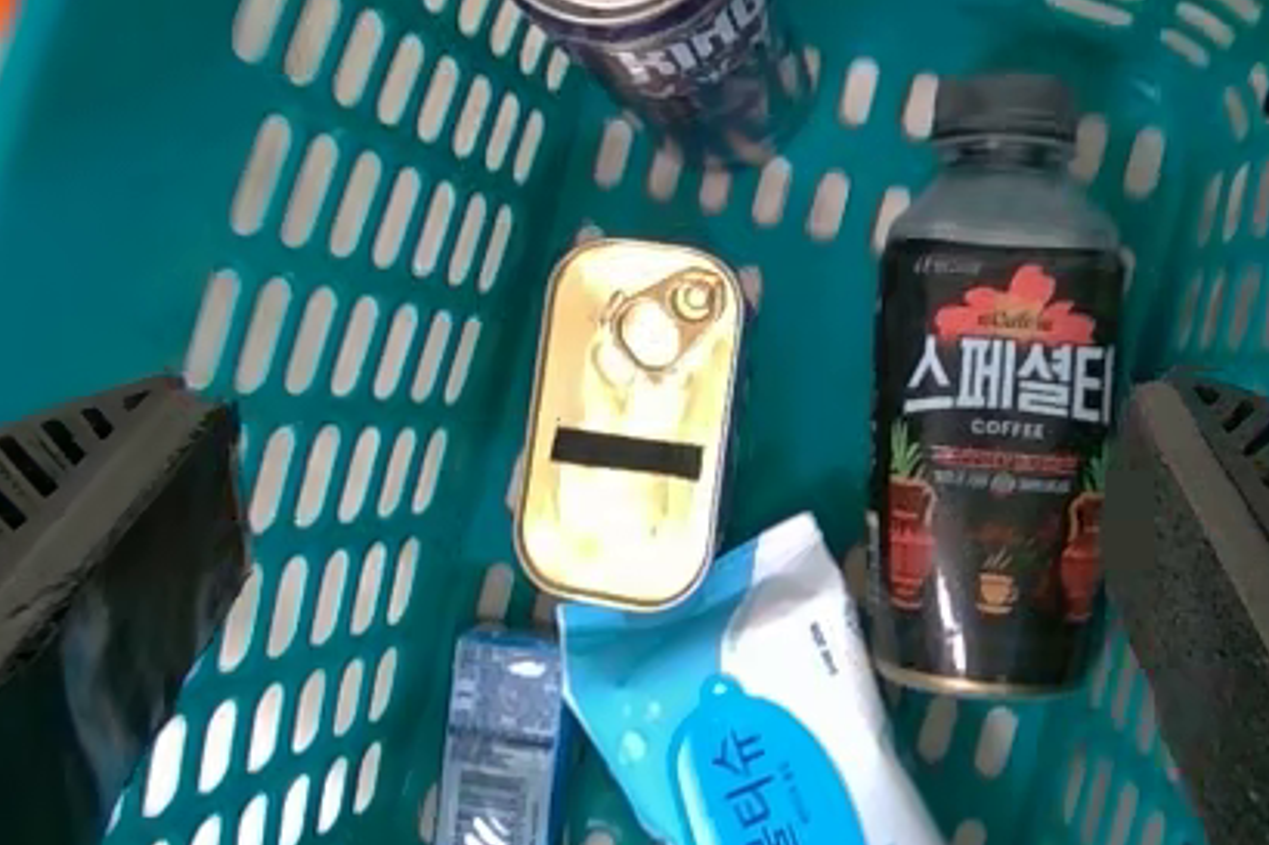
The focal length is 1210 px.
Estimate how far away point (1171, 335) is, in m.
0.36
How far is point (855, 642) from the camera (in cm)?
32.9
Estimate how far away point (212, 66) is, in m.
0.23
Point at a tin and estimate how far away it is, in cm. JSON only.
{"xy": [639, 425], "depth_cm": 33.5}
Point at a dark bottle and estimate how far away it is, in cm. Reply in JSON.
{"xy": [1007, 419], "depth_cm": 30.5}
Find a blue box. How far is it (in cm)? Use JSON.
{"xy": [502, 766], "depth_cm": 35.6}
